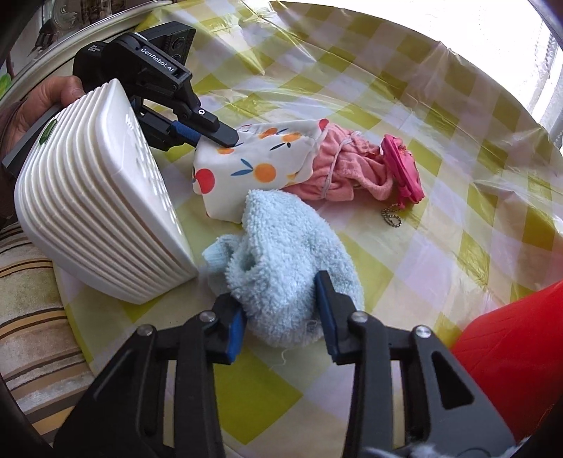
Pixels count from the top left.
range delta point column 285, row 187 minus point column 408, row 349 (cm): 10.7
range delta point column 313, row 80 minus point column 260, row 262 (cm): 22.6
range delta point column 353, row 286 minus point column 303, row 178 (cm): -4.3
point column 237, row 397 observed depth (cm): 9.9
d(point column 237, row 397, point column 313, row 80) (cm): 42.9
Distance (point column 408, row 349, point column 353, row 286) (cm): 5.3
